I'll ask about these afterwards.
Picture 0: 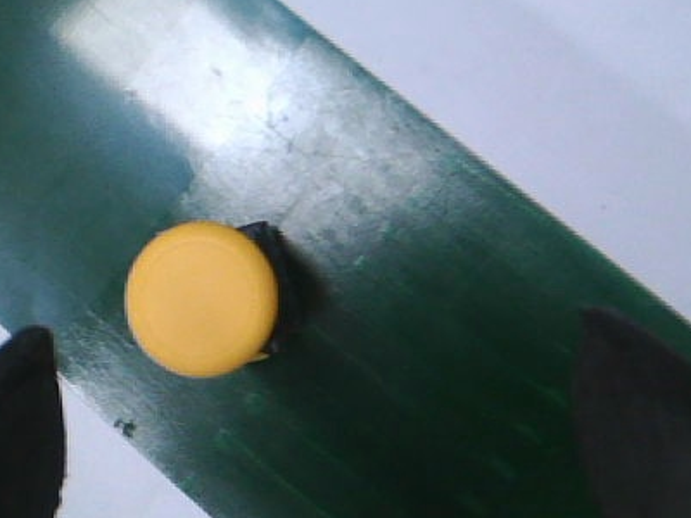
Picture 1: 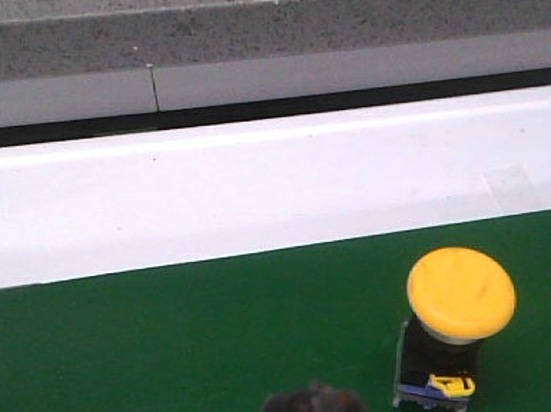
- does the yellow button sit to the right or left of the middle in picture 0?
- left
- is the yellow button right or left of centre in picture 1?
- right
